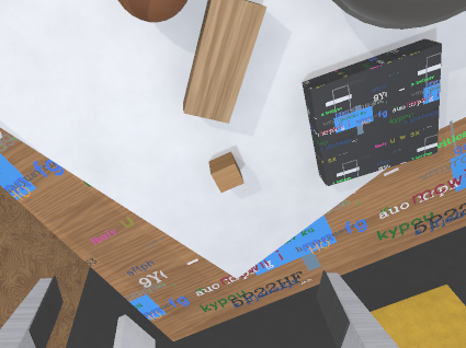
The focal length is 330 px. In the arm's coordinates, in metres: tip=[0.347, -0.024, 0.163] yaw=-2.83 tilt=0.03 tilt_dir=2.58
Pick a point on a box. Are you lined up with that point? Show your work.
Box: pixel (375, 112)
Where the gripper would land: (183, 97)
Gap right in the picture ≈ 0.171 m
Gap up in the picture ≈ -0.008 m
Picture right, in the arm's axes = (cos(yaw), sin(yaw)) = (cos(-2.83), sin(-2.83)) = (-0.952, -0.307)
Picture up, in the arm's axes = (-sin(yaw), cos(yaw)) = (0.307, -0.952)
Move = gap right * picture right + gap up * picture up = 0.171 * (-0.952, -0.307) + (-0.008) * (0.307, -0.952) = (-0.165, -0.045) m
New position = tip + move = (0.347, -0.024) + (-0.165, -0.045) = (0.182, -0.069) m
Length of the move = sqrt((-0.165)^2 + (-0.045)^2) = 0.171 m
Lined up (within 0.02 m)? 0.171 >= 0.02, so no
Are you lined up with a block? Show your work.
Block: pixel (222, 56)
Where the gripper would land: (183, 97)
Gap right in the picture ≈ 0.030 m
Gap up in the picture ≈ 0.042 m
Picture right, in the arm's axes = (cos(yaw), sin(yaw)) = (cos(-2.83), sin(-2.83)) = (-0.952, -0.307)
Picture up, in the arm's axes = (-sin(yaw), cos(yaw)) = (0.307, -0.952)
Move = gap right * picture right + gap up * picture up = 0.030 * (-0.952, -0.307) + 0.042 * (0.307, -0.952) = (-0.016, -0.049) m
New position = tip + move = (0.347, -0.024) + (-0.016, -0.049) = (0.331, -0.073) m
Length of the move = sqrt((-0.016)^2 + (-0.049)^2) = 0.052 m
Lined up (within 0.02 m)? 0.052 >= 0.02, so no
